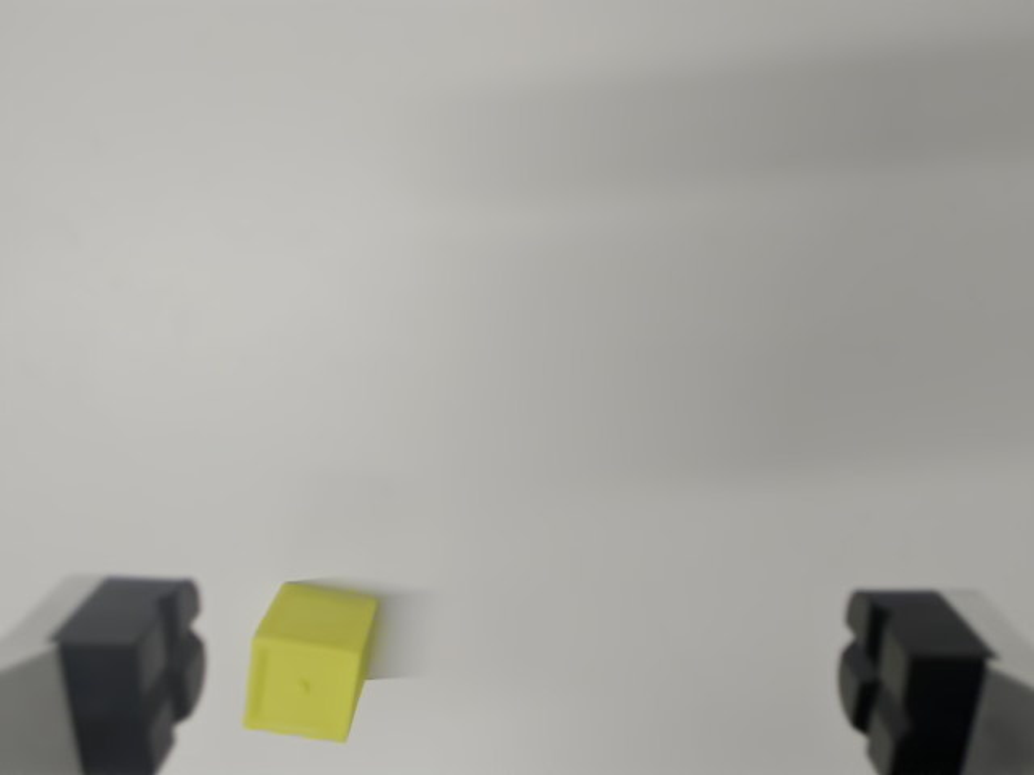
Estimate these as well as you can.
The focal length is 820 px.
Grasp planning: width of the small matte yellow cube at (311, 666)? 5.8 centimeters
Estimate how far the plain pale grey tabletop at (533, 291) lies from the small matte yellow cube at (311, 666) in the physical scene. 21.9 centimeters
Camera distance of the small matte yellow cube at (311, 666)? 41.1 centimeters
